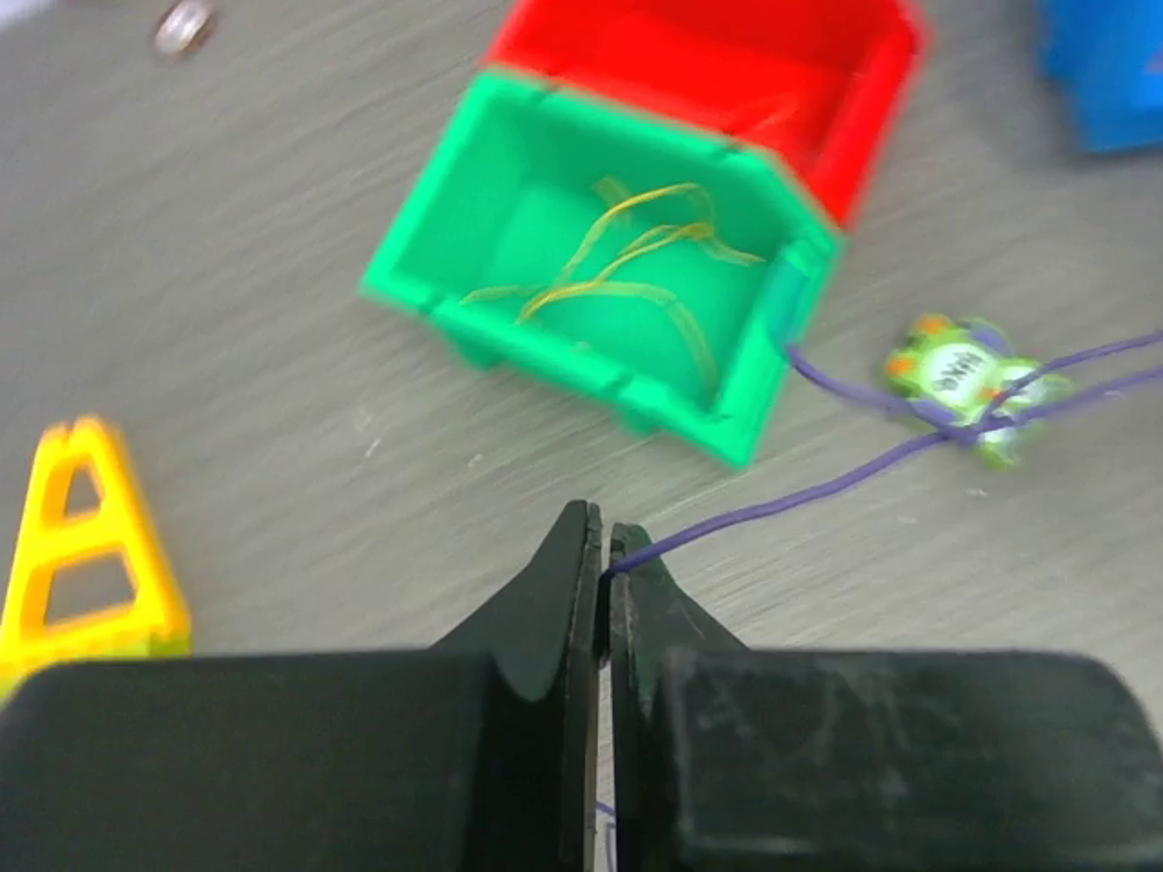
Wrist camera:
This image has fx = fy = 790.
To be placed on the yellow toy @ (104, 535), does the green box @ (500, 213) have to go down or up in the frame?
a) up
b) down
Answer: b)
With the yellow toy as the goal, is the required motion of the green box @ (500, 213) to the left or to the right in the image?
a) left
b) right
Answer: a)
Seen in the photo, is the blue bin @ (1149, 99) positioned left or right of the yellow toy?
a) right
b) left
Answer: a)
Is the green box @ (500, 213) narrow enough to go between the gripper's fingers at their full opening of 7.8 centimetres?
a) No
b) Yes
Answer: a)
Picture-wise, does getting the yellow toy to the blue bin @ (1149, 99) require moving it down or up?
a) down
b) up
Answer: b)
